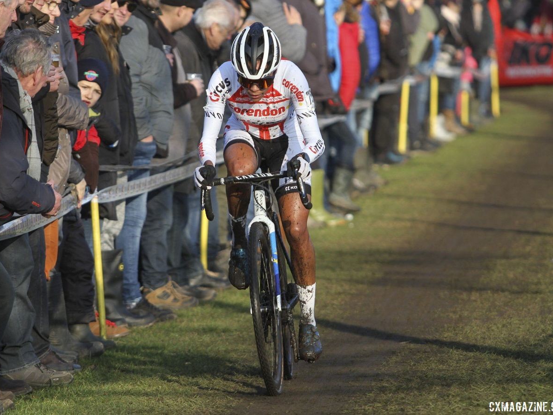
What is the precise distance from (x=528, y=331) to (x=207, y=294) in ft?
14.7

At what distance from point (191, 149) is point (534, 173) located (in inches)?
566

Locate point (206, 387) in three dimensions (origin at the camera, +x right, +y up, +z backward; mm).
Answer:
(-482, -1248, -12985)

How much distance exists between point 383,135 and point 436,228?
9818 millimetres

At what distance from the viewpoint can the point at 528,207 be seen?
27.0m

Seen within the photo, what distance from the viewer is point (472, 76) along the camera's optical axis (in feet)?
153

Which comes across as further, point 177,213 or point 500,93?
point 500,93

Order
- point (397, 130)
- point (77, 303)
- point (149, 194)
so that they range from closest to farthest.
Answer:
point (77, 303), point (149, 194), point (397, 130)

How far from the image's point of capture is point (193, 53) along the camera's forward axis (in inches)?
769

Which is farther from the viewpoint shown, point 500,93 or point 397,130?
point 500,93

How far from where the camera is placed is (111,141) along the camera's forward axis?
15.5m

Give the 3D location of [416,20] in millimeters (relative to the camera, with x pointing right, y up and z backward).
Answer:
(2665, 3544, -35592)

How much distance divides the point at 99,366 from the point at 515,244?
9264 millimetres

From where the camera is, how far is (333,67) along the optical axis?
86.8 feet

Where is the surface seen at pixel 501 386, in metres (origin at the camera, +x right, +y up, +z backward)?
(1.45, -1.15, -12.05)

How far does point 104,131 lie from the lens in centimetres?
1527

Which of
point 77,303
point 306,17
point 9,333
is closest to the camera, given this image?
point 9,333

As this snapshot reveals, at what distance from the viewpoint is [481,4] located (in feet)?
149

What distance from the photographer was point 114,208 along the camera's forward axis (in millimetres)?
15876

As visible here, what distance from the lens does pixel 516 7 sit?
186ft

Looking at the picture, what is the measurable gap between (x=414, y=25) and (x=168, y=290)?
17999 mm

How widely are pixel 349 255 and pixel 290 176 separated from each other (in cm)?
985

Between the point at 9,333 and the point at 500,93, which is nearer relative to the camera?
the point at 9,333
